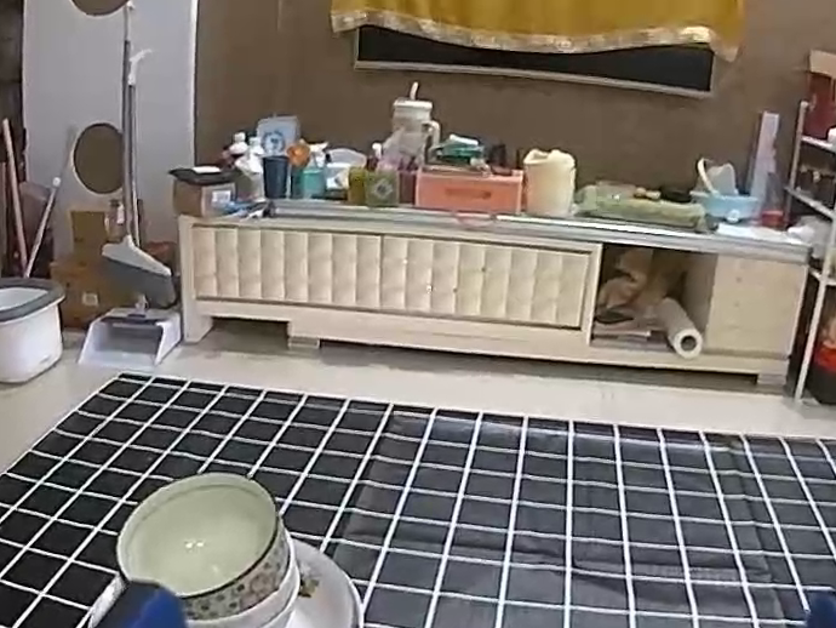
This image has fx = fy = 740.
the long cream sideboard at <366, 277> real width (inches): 15.0
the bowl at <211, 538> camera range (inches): 16.2
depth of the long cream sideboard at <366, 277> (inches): 77.4
